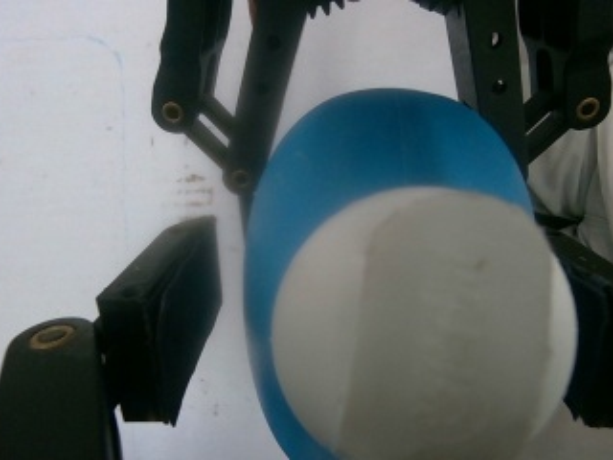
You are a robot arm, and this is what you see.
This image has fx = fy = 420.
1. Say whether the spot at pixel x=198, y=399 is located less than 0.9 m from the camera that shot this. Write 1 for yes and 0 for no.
1
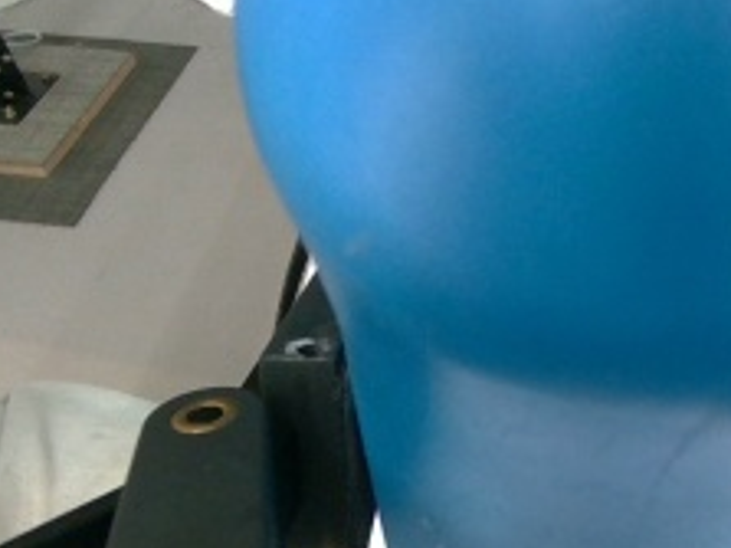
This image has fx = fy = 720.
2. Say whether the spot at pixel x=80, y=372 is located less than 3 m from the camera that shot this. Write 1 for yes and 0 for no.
1
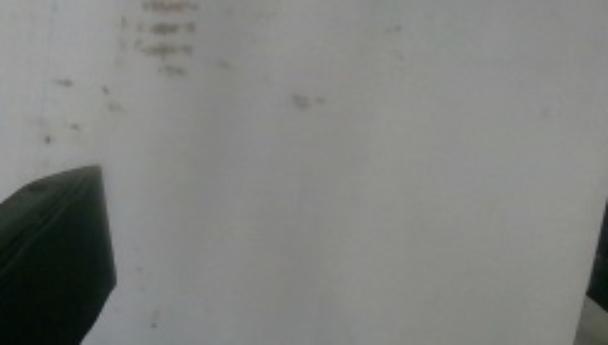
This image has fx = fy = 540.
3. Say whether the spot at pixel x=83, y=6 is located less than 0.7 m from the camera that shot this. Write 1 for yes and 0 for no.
1
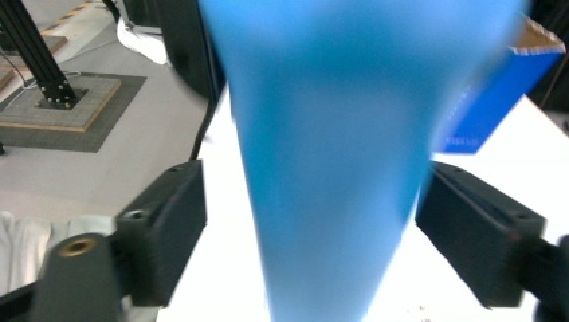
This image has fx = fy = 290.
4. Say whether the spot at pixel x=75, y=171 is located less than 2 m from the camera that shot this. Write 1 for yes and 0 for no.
1
